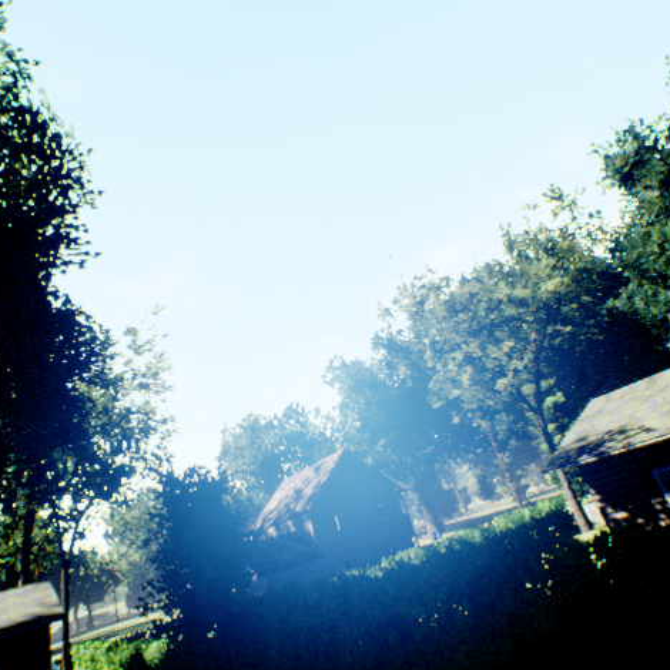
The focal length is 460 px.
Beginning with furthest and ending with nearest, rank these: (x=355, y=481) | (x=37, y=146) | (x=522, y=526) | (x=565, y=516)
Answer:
(x=355, y=481) > (x=565, y=516) > (x=522, y=526) > (x=37, y=146)

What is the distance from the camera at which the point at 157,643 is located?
2289 centimetres

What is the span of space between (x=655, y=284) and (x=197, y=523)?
50.2m

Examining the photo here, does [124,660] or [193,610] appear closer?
[193,610]

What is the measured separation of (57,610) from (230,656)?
12770 millimetres

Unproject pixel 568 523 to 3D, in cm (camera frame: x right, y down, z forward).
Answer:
(1719, 1412, 3403)

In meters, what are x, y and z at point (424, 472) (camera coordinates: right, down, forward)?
(15.04, 23.78, 77.70)

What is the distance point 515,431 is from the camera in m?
70.5

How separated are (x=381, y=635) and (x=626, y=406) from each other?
12.9 m

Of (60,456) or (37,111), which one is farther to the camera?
(60,456)

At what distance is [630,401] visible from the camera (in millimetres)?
17755

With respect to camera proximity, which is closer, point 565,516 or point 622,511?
point 622,511

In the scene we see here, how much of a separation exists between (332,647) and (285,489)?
34.4 m

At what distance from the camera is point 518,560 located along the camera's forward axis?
812 centimetres

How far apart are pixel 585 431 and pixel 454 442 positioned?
212 feet

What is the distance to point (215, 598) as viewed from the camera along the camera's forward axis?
14.1 metres

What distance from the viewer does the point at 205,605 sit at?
14.1m

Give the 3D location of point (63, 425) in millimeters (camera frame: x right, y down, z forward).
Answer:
(-12909, 4322, 20651)

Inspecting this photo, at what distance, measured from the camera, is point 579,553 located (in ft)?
24.9

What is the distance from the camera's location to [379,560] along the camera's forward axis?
37714mm

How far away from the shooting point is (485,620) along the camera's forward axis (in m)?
8.25

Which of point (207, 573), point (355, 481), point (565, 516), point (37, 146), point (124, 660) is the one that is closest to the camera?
point (207, 573)

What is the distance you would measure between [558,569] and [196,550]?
11.5 metres
